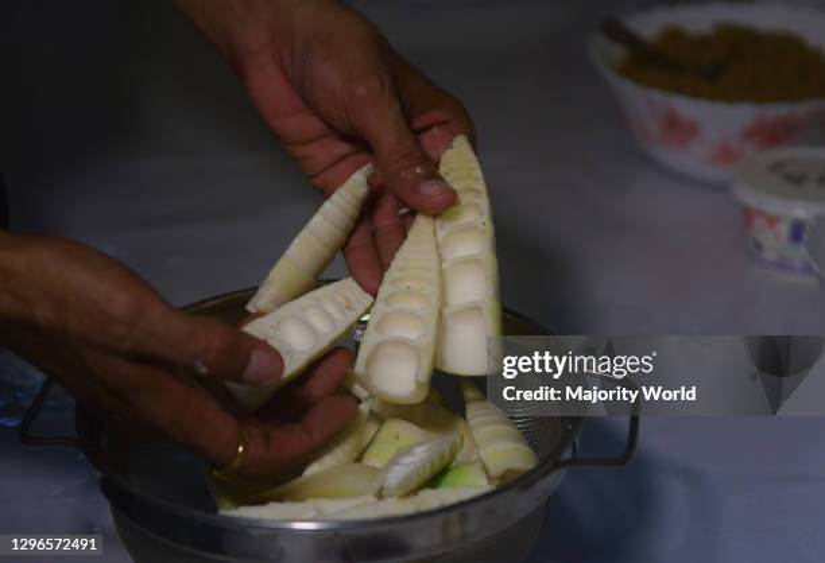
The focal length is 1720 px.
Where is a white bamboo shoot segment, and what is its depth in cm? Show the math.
Pixel: (468, 268)
Edges: (463, 136), (468, 373)
Size in the image = √((468 − 463)² + (373 − 136)²) = 237 px
Physical size ≈ 13.0 cm
Distance from the camera = focal length × physical size / size in the image = 1720 × 13.0 / 237 = 94.3 cm
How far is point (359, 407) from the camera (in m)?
0.935
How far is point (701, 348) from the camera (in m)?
1.154
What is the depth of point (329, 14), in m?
1.097
